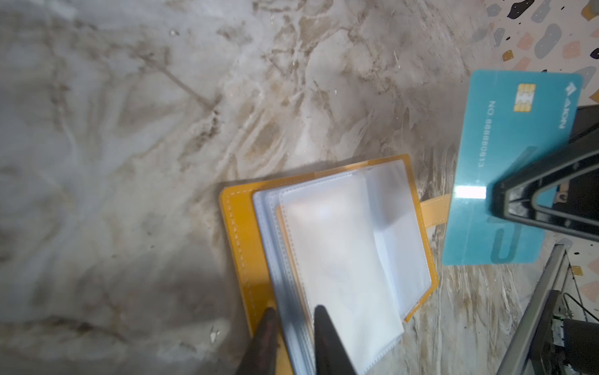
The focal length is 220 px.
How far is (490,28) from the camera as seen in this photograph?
0.52 m

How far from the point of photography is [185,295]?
0.282 ft

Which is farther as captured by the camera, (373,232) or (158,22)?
(373,232)

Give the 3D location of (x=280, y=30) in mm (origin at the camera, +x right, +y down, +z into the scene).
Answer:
(-12, -92, 145)

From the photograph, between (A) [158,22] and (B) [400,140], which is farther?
(B) [400,140]

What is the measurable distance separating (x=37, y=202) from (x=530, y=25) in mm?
851

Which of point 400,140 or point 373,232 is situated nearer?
point 373,232

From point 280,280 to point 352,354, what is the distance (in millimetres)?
53

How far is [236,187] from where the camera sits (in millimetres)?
101

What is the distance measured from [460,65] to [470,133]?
12.37 inches

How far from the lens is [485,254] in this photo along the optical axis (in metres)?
0.12

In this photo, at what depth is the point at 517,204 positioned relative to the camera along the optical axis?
0.11 m

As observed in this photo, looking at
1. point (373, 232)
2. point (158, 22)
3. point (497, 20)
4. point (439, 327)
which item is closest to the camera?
point (158, 22)

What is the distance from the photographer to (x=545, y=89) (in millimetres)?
105

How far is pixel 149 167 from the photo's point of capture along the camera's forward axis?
8.8 centimetres

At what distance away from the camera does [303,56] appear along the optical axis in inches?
5.98

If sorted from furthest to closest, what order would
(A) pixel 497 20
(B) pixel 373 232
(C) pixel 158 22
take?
1. (A) pixel 497 20
2. (B) pixel 373 232
3. (C) pixel 158 22

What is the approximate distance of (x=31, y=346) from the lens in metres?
0.06

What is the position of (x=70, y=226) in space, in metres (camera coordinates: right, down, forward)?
(-0.076, 0.012, 0.072)

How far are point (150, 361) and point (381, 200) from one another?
0.460 ft

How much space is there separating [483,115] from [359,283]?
3.84 inches

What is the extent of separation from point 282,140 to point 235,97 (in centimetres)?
3.2

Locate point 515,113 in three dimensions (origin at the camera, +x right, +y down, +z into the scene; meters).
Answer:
(0.099, -0.031, 0.107)
